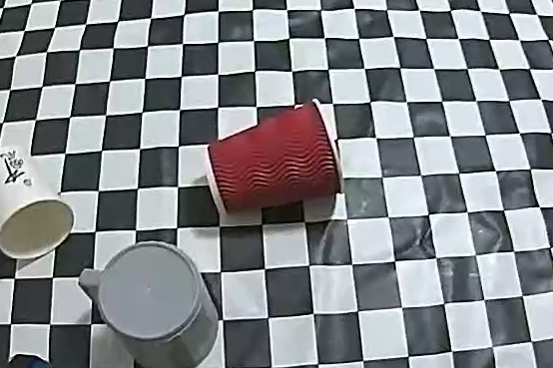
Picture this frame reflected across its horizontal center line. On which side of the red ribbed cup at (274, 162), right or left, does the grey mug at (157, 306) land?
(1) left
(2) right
(1) left
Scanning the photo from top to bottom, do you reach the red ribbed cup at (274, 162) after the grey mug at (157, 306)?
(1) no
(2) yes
(1) no
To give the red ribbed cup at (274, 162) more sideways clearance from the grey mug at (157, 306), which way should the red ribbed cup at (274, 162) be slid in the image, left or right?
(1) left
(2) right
(2) right
